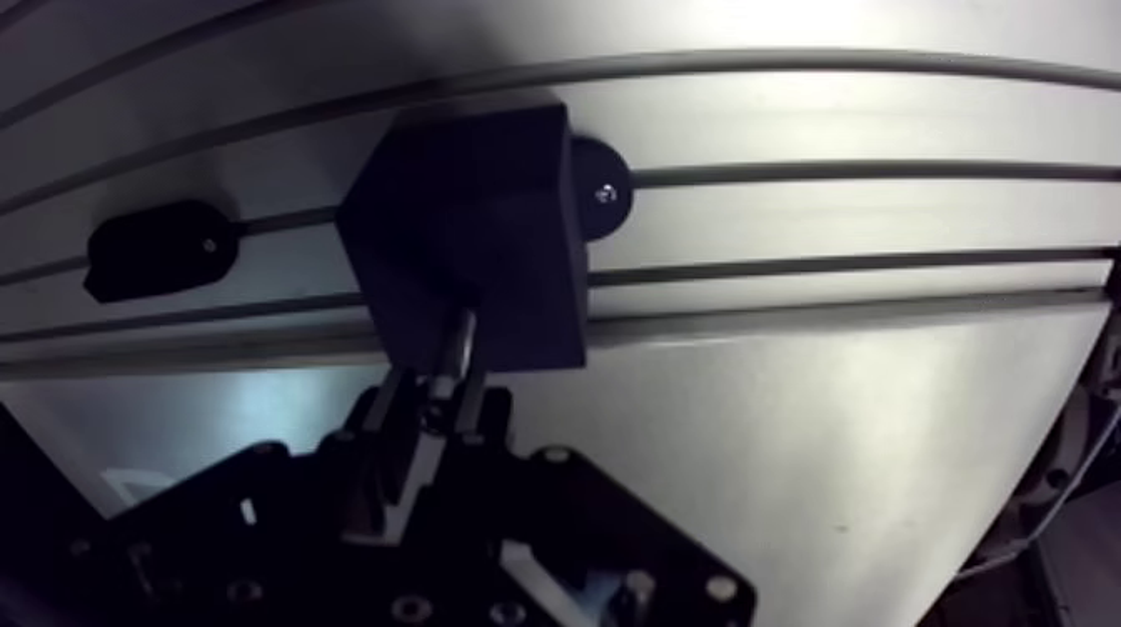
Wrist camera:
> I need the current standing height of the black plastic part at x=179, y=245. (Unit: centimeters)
approximately 2.4 centimetres
